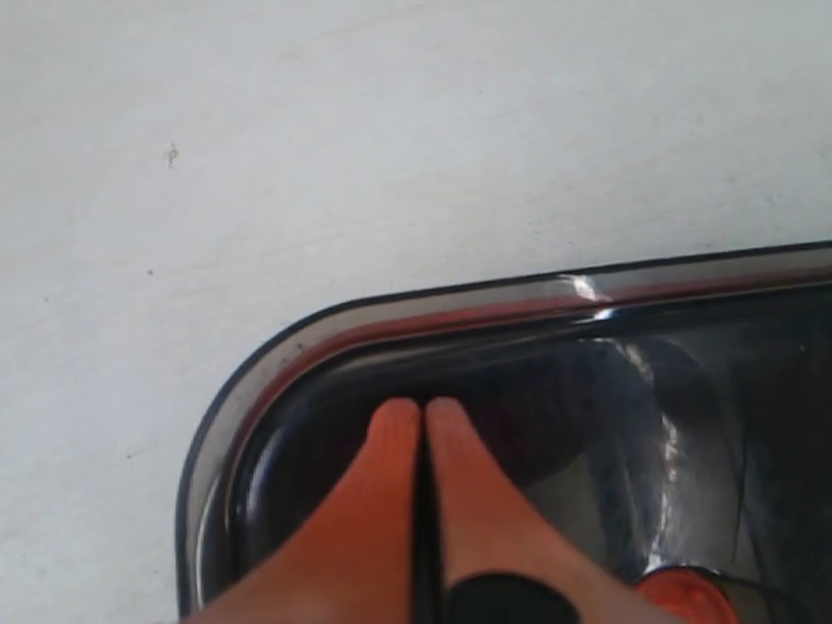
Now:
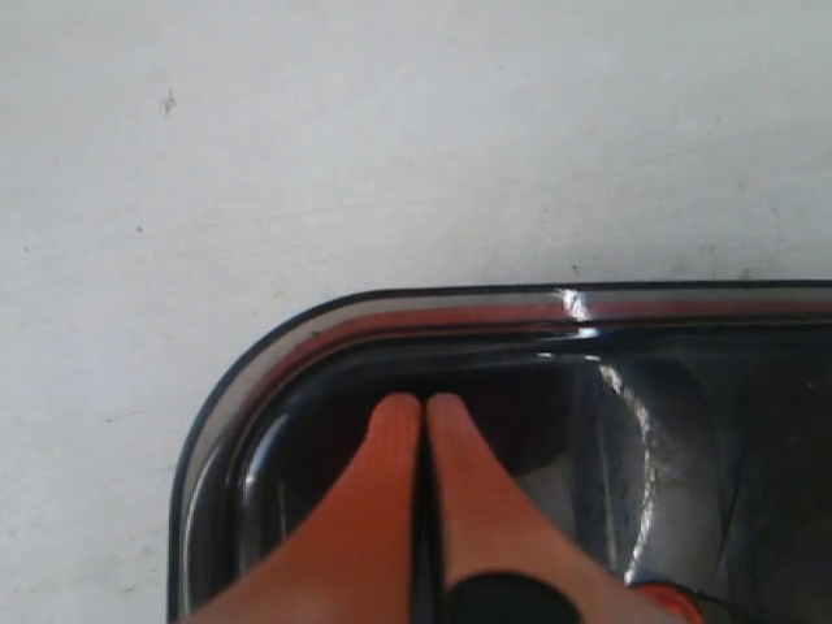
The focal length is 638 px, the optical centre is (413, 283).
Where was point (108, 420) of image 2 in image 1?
[128, 456]
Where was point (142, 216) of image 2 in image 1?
[152, 259]
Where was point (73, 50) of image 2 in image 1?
[83, 115]
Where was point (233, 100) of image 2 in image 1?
[230, 146]
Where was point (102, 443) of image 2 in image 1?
[123, 480]
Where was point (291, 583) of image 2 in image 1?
on the gripper
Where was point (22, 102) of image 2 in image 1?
[39, 165]
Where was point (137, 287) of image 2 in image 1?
[150, 327]
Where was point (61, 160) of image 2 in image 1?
[76, 214]
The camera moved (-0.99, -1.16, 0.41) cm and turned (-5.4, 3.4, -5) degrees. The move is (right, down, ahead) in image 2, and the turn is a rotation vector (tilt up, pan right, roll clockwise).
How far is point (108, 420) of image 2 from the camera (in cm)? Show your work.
In image 1: (128, 456)
Lens distortion: small
Corrected for the turn = (128, 456) rotated by (5.4, -3.4, 5) degrees = (76, 370)
Disparity in y = 370 - 420 = -50 px
Pixels from centre = 370 - 283 = 87 px
Depth = (focal length × move down - pixels from centre × move ahead) / disparity = (638 × (-1.16) - 87 × 0.41) / (-50) = (-740.08 - 35.67) / (-50) = -775.75 / (-50) = 15.5 cm
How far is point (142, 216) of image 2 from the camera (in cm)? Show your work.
In image 1: (152, 259)
Lens distortion: small
Corrected for the turn = (152, 259) rotated by (5.4, -3.4, 5) degrees = (110, 172)
Disparity in y = 172 - 216 = -44 px
Pixels from centre = 172 - 283 = -111 px
Depth = (focal length × move down - pixels from centre × move ahead) / disparity = (638 × (-1.16) - (-111) × 0.41) / (-44) = (-740.08 - (-45.51)) / (-44) = -694.57 / (-44) = 15.8 cm
